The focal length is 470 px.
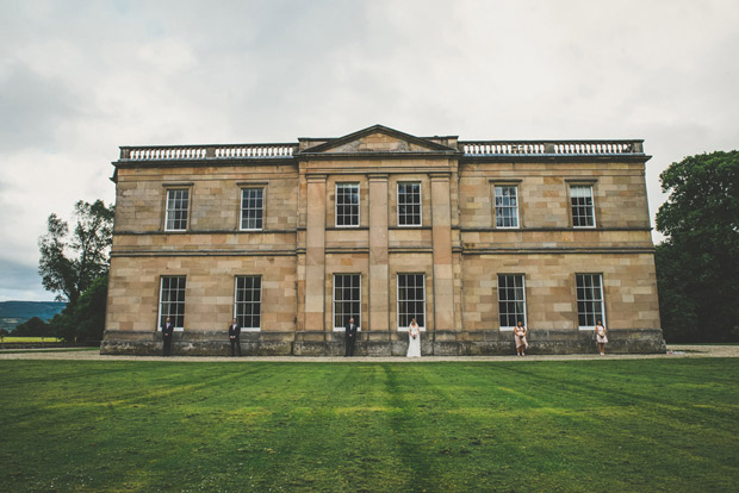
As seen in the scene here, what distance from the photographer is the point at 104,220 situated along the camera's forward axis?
44.9 m

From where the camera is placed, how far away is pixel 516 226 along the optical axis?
22172 millimetres

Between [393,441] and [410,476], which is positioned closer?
[410,476]

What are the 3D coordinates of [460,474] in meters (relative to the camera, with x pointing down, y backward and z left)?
(1.98, -4.05, -0.79)

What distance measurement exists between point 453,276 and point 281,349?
27.6ft

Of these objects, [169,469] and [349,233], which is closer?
[169,469]

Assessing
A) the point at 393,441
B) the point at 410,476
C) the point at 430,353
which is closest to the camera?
the point at 410,476

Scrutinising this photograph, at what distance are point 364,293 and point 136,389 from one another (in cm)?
1268

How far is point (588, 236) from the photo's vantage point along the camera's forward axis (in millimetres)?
21922

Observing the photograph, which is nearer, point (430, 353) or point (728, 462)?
point (728, 462)

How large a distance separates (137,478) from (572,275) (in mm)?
20983

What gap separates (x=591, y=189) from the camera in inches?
883

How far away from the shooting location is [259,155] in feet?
75.9

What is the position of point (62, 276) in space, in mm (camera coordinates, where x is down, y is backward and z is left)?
(2797, -42938, 28246)

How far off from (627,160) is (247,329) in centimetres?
1968

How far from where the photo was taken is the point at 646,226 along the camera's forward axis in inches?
862

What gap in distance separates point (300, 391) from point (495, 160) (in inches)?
657

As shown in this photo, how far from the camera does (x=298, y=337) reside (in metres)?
20.5

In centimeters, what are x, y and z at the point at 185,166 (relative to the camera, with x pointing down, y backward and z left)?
(-396, -2295, 906)

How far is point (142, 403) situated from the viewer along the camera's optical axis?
7.66m

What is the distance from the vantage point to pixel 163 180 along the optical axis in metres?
23.0

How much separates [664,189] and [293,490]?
129 feet

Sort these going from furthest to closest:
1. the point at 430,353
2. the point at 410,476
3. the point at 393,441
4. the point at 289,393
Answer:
the point at 430,353
the point at 289,393
the point at 393,441
the point at 410,476
